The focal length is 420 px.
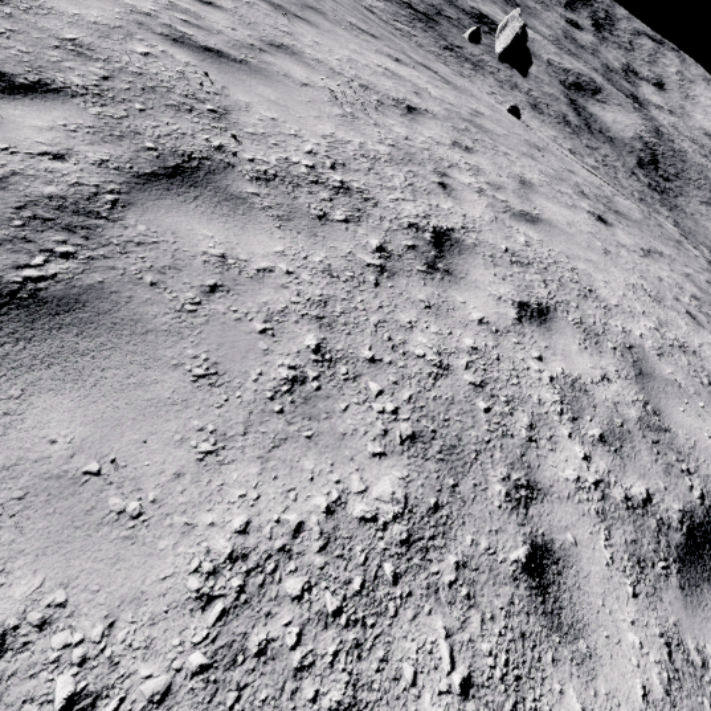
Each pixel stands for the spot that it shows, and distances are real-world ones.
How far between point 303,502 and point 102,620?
0.74 m

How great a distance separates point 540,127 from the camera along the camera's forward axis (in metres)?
42.0

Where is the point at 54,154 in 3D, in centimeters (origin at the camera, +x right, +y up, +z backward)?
(-172, 115, -238)

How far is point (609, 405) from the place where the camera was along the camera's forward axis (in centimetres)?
323

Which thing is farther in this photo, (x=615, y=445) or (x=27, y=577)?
(x=615, y=445)

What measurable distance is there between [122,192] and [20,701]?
2323 mm

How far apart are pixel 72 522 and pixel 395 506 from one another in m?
1.22

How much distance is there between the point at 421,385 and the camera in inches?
97.2

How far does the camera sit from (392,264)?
3.20m

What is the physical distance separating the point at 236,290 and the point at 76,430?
107cm

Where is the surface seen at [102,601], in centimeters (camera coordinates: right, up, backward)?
(-75, -73, -124)

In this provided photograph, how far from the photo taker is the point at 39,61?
2871 millimetres

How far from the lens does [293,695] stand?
4.24 ft

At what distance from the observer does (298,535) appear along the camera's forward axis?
162cm

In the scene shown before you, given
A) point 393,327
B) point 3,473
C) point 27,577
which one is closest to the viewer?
point 27,577

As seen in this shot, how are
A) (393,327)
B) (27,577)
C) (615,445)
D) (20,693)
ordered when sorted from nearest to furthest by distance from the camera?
(20,693) < (27,577) < (393,327) < (615,445)

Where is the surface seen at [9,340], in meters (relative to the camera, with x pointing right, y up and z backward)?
(-1.34, 0.06, -1.61)

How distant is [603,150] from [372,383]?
6775 cm

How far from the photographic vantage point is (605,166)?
162 feet

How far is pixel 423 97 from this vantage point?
25.9 ft

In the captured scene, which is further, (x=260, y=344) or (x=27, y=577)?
(x=260, y=344)

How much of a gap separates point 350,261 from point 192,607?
2249mm

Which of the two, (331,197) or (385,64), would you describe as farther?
(385,64)
